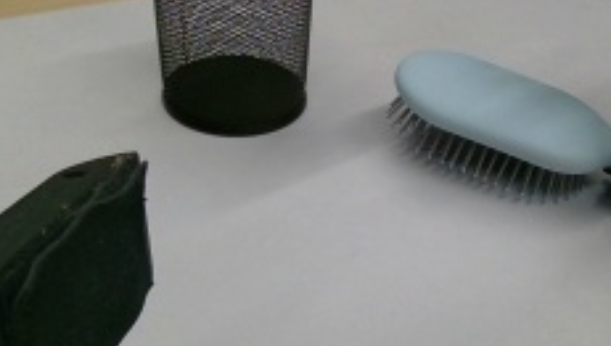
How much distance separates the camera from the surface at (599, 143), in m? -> 0.271 metres
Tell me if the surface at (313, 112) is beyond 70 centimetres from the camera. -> no
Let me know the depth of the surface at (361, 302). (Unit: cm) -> 23.0 centimetres
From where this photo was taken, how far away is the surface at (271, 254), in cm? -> 24.7 centimetres
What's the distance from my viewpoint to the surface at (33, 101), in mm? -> 329 millimetres
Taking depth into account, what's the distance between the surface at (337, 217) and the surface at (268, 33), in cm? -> 9.6 centimetres
